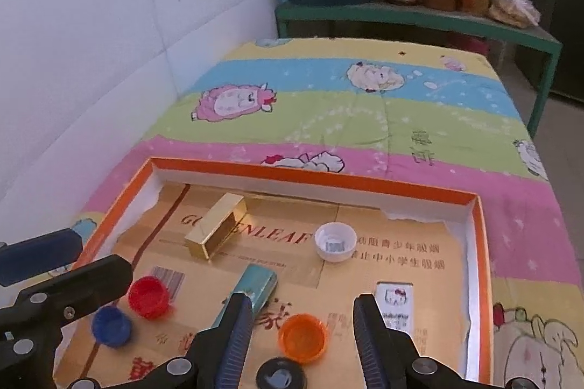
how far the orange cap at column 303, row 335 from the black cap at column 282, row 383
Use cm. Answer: 3.5 centimeters
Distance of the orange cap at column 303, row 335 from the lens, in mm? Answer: 197 millimeters
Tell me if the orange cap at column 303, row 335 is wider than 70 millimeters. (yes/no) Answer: no
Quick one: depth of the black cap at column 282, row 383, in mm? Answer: 173 millimeters
